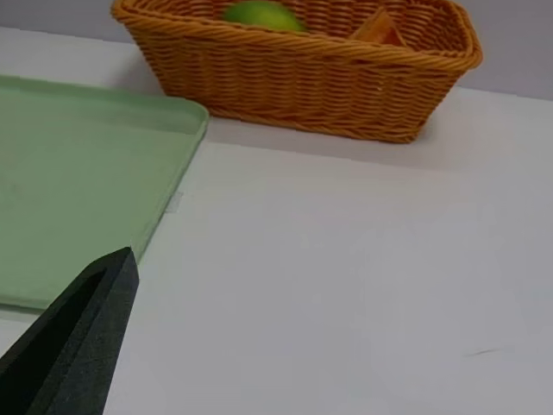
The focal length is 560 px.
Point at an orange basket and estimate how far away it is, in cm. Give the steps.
Location: (317, 81)
Edge pixels: (131, 34), (461, 74)
Apparent size = √((461 - 131)² + (74 - 34)²) = 332 px
Actual size ≈ 25.6 cm
Distance from the camera = focal length × actual size / apparent size = 560 × 25.6 / 332 = 43.2 cm
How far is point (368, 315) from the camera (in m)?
0.316
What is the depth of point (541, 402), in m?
0.281
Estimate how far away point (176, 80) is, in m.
0.468
